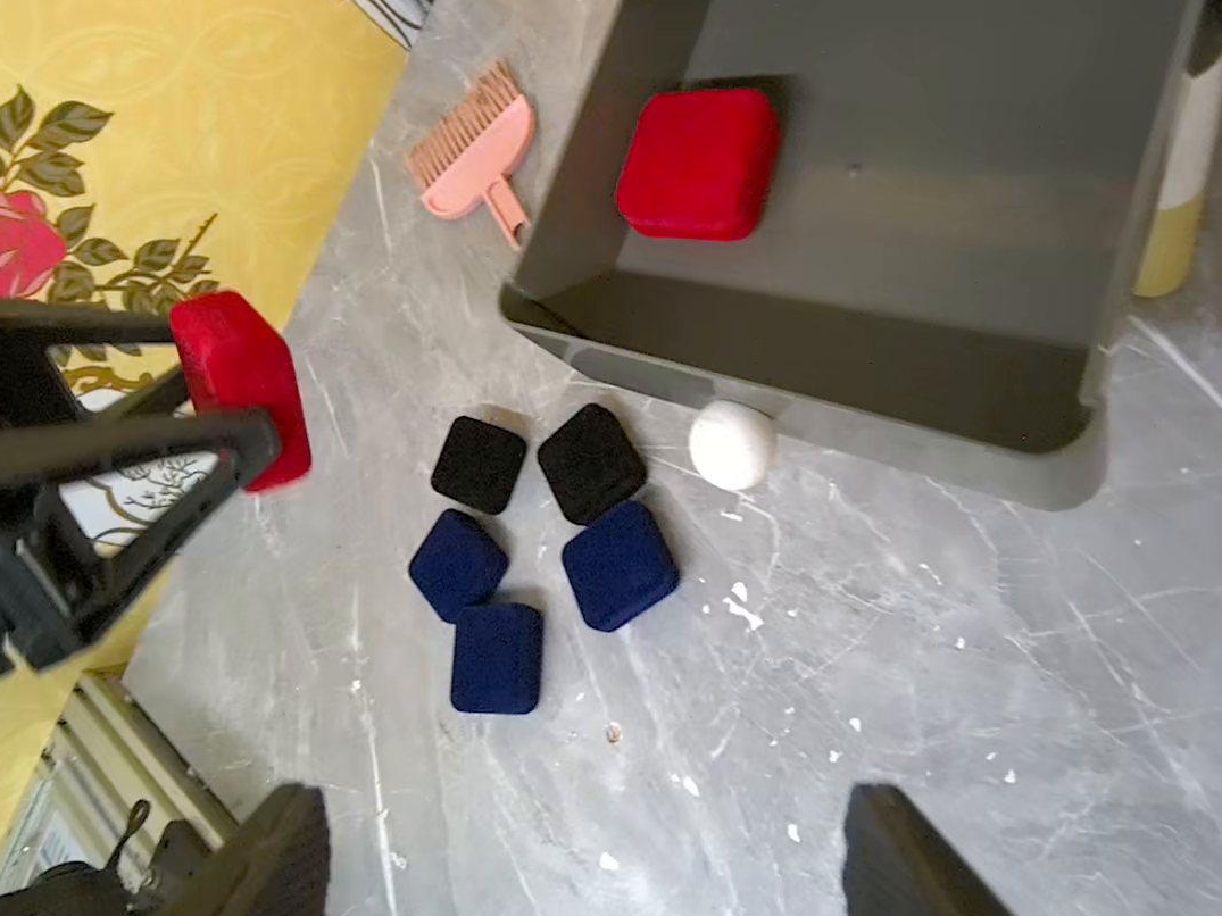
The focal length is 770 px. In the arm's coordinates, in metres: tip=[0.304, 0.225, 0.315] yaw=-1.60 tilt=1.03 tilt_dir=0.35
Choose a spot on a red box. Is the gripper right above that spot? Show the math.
Red box: at (703, 143)
Where the gripper would land: (947, 810)
Error right in the image ~ -0.024 m
Error up in the image ~ 0.222 m
Image right, in the arm's axes = (cos(yaw), sin(yaw)) = (cos(-1.60), sin(-1.60)) = (-0.029, -1.000)
Image up, in the arm's axes = (-sin(yaw), cos(yaw)) = (1.000, -0.029)
Move = error right * image right + error up * image up = -0.024 * (-0.029, -1.000) + 0.222 * (1.000, -0.029) = (0.223, 0.018) m
Goal = tip + move = (0.304, 0.225) + (0.223, 0.018) = (0.527, 0.243) m
Distance to move = sqrt(0.223**2 + 0.018**2) = 0.224 m
Lined up (within 0.02 m)? 0.224 >= 0.02, so no
